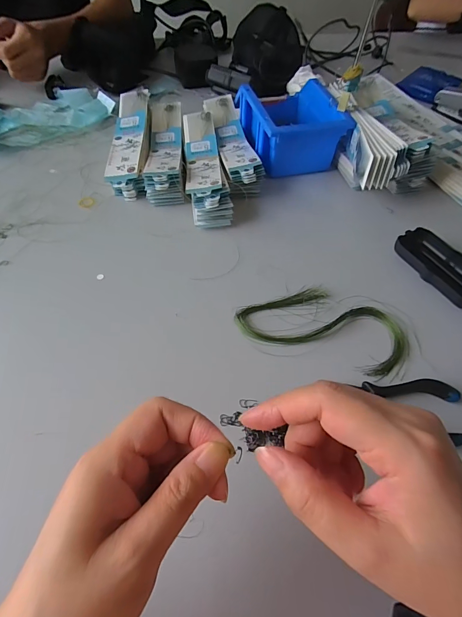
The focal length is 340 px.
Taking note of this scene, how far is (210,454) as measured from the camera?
0.169 meters

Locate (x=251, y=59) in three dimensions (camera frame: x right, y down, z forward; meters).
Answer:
(0.036, -0.451, 0.622)

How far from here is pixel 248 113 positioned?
514 millimetres

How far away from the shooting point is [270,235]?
447 millimetres

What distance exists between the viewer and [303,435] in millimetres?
174

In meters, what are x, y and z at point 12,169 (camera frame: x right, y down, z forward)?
(-0.315, -0.200, 0.495)

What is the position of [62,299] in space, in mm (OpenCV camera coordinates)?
(-188, -11, 383)

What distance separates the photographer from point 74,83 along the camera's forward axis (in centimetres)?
62.9

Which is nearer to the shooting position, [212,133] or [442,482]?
[442,482]

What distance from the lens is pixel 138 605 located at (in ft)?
0.475

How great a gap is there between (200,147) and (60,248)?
0.246m

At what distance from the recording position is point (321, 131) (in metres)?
0.466

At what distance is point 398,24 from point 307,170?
968 millimetres

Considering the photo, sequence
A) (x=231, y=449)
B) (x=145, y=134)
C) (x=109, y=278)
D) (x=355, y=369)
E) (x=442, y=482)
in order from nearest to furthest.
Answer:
(x=442, y=482)
(x=231, y=449)
(x=355, y=369)
(x=109, y=278)
(x=145, y=134)

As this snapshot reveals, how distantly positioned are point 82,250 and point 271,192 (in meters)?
0.267

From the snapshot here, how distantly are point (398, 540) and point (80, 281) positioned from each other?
1.224 ft

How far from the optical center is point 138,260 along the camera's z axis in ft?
1.366

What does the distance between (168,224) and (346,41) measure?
0.636 metres

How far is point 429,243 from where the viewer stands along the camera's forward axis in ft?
1.389

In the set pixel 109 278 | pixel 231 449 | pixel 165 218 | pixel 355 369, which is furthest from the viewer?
pixel 165 218

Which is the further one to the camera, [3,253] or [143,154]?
[143,154]

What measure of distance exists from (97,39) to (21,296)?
516 mm

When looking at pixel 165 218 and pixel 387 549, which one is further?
pixel 165 218
